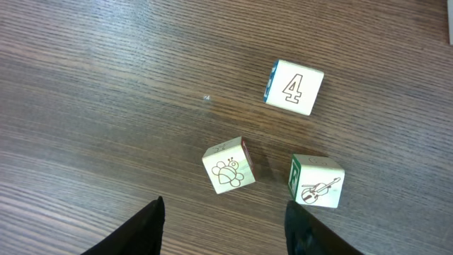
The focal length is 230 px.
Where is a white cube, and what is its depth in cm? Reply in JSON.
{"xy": [294, 80], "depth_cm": 14.7}
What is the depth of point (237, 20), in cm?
17.1
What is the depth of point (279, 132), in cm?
18.5
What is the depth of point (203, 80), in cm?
18.3
